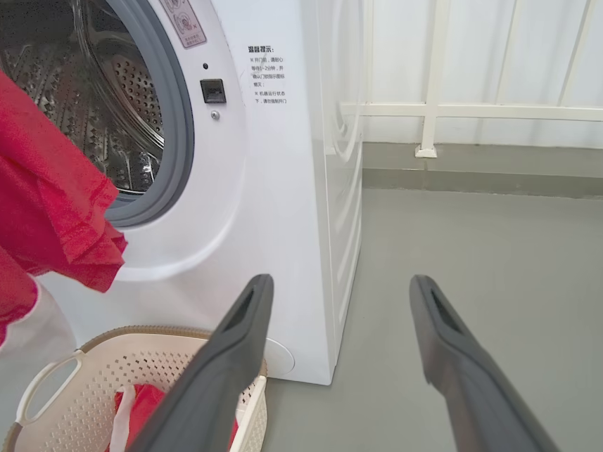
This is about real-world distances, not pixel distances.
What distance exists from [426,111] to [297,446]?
93.4cm

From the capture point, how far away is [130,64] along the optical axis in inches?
26.00

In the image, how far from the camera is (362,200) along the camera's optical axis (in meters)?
1.032

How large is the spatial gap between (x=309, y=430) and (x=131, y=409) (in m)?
0.256

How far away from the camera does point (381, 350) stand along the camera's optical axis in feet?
1.920

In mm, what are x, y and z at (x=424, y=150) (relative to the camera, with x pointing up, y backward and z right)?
(239, -1082, 389)

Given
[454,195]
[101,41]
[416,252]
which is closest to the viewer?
[101,41]

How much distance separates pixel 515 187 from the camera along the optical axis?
3.336 ft

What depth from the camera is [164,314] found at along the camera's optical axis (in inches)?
20.33

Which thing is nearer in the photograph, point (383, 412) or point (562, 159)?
point (383, 412)

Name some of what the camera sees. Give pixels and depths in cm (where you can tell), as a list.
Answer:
- basket [46, 391]
- white railing [570, 109]: 95.2 cm
- low grey step [549, 169]: 100.0 cm

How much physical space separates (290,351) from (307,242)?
0.198 meters

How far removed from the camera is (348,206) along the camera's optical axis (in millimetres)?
552

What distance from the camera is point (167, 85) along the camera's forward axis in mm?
334

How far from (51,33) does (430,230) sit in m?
0.849

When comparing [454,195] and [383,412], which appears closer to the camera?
[383,412]

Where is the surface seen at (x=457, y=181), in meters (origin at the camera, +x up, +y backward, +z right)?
(0.140, -1.047, 0.483)

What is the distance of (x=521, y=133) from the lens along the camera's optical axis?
1.120m
